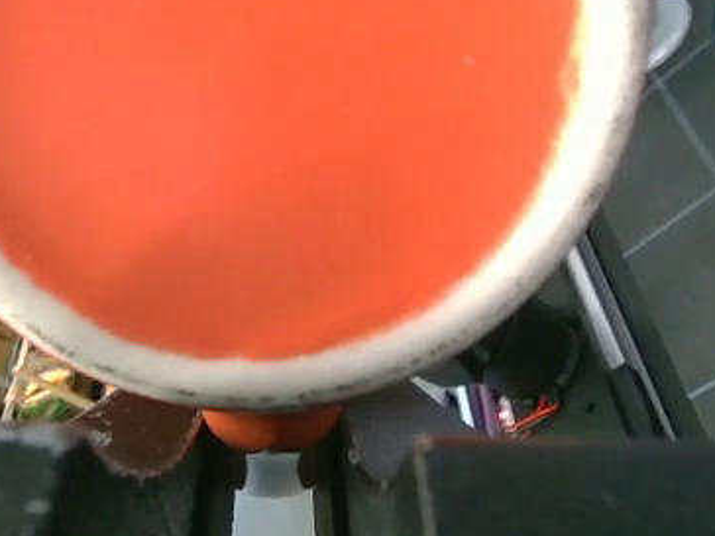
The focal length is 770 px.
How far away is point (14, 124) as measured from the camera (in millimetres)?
67

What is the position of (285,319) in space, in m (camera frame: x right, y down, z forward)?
(-0.007, 0.005, 0.070)

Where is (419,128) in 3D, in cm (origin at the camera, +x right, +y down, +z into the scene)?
(0.5, -1.3, 6.9)

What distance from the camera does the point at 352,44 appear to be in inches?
2.66

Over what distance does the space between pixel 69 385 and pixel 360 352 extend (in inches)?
164.44

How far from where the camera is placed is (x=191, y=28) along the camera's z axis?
6.7cm

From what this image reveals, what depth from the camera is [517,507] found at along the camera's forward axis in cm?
3.4

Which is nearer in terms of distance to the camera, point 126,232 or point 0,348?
point 126,232

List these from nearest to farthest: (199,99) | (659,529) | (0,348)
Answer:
(659,529) < (199,99) < (0,348)

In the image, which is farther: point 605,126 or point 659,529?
point 605,126

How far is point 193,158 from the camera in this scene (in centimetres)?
6.8

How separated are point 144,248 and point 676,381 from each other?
418mm

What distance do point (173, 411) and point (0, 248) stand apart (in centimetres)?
2.9

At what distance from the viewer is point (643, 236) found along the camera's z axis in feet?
1.61

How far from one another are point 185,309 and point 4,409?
4296mm

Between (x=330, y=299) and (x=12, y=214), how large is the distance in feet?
0.10

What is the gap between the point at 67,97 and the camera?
0.221ft

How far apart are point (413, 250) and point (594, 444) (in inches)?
1.44

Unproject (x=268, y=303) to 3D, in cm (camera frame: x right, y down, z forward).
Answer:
(-0.8, 0.3, 7.0)

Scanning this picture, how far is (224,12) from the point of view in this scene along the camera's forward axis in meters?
0.07

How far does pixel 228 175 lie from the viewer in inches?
2.70

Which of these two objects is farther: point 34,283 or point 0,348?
point 0,348

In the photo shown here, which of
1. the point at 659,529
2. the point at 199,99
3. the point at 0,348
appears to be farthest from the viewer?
the point at 0,348
